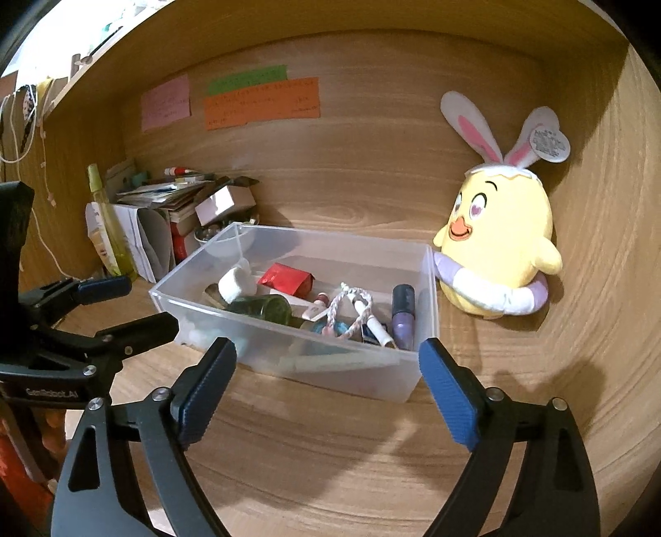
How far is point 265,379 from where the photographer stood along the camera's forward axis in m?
0.222

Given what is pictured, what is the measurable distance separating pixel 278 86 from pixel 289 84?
1.8cm

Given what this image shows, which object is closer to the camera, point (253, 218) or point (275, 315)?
point (275, 315)

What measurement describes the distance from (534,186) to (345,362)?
249 mm

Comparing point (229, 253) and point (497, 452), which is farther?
point (229, 253)

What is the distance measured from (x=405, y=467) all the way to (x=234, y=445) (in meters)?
0.135

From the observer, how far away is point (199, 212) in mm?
360

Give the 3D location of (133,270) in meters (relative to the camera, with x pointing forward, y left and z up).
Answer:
(0.367, 0.347, 0.007)

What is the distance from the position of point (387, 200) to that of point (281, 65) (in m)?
0.267

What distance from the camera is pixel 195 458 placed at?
0.485 ft

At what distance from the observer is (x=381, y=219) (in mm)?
381

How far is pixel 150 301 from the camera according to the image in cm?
31.6

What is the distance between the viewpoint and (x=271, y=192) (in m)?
0.400

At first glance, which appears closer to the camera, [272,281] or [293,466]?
[293,466]

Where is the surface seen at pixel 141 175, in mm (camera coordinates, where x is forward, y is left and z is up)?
(407, 390, 209)

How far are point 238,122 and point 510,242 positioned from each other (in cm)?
41.0

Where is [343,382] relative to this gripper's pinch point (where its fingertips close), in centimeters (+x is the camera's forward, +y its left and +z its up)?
(6.8, -1.4, -5.3)

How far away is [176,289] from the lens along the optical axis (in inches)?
9.41

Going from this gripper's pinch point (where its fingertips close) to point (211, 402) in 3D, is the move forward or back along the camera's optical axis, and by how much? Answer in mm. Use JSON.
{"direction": "back", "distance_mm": 50}

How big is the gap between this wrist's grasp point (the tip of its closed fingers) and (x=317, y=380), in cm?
9.6

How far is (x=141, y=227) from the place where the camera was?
0.971 ft

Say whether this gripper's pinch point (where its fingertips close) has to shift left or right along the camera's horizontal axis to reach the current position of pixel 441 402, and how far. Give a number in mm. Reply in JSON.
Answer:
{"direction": "right", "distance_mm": 44}

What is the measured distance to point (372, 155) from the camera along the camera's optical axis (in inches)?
13.05

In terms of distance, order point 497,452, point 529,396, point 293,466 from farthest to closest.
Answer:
point 529,396, point 293,466, point 497,452

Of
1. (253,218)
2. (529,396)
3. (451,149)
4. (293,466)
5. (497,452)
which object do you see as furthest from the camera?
(253,218)

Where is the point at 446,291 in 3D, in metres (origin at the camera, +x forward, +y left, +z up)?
(0.269, -0.139, -0.019)

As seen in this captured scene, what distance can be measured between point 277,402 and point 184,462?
0.554 ft
